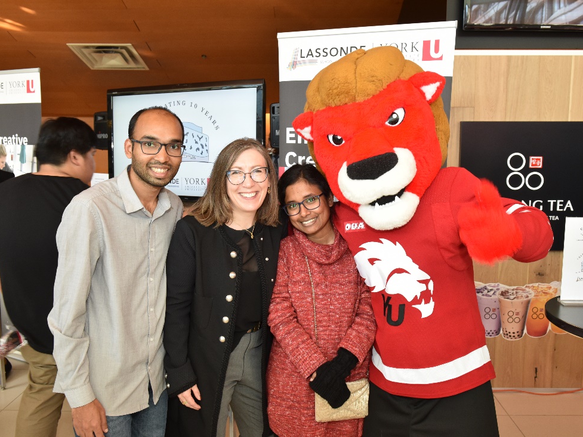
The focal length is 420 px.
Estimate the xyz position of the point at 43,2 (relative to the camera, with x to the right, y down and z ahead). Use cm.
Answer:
(-264, -231, 458)

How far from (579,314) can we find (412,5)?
11.5 feet

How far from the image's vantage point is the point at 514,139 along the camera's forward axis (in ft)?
9.32

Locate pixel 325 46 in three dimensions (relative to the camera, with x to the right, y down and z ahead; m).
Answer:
(0.17, -0.86, 2.09)

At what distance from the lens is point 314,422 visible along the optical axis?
1.46 m

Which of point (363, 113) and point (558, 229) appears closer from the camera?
point (363, 113)

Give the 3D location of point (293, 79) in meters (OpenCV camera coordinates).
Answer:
(0.01, -0.72, 2.17)

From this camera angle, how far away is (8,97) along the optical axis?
138 inches

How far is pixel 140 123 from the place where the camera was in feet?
5.05

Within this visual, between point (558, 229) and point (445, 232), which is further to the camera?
point (558, 229)

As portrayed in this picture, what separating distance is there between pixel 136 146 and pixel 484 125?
2.34 meters

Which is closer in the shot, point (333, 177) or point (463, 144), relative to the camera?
point (333, 177)

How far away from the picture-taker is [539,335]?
9.77 ft

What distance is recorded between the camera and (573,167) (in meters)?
2.81

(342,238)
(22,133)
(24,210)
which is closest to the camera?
(342,238)

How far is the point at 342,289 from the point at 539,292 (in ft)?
7.17

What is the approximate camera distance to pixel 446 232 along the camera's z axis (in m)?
1.29

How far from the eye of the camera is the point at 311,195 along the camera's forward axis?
1.53 meters

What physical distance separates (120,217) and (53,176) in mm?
751

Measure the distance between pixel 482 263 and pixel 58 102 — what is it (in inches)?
324

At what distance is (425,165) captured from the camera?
4.14 ft

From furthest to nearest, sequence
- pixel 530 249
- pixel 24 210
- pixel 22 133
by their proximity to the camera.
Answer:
pixel 22 133 → pixel 24 210 → pixel 530 249

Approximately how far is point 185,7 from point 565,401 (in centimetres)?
499
